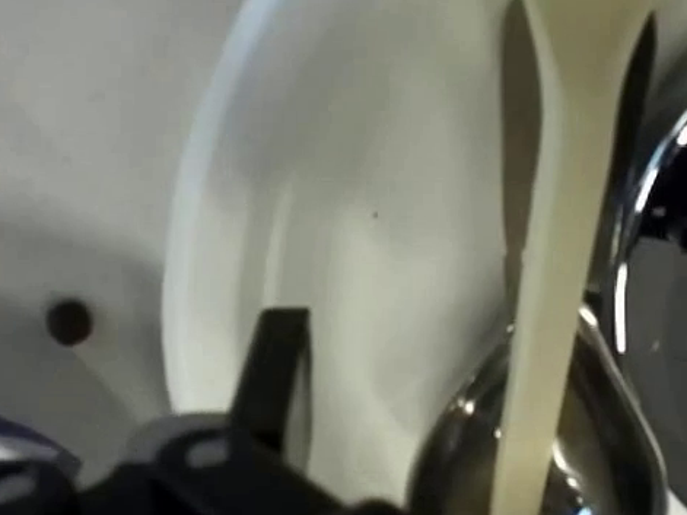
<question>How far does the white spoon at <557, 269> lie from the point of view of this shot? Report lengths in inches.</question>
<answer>About 7.1 inches from the camera.</answer>
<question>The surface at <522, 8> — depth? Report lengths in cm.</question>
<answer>That's 18.0 centimetres.</answer>
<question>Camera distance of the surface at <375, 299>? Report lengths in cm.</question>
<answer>The surface at <375, 299> sits about 19.3 centimetres away.</answer>
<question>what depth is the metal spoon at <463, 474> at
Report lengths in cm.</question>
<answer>The depth is 19.1 centimetres.</answer>
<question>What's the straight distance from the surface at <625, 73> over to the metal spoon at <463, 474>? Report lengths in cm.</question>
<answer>Roughly 7.5 centimetres.</answer>
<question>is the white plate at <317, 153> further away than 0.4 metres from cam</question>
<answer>no</answer>
